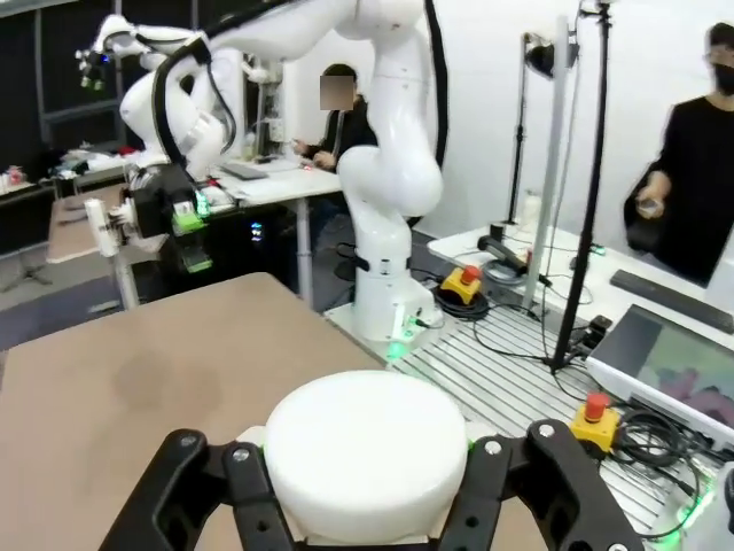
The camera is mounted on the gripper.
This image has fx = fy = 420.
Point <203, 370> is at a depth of 59 cm.
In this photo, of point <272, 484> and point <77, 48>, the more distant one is point <77, 48>.
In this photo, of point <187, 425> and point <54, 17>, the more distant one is point <54, 17>.
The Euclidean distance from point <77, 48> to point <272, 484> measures 455 cm.
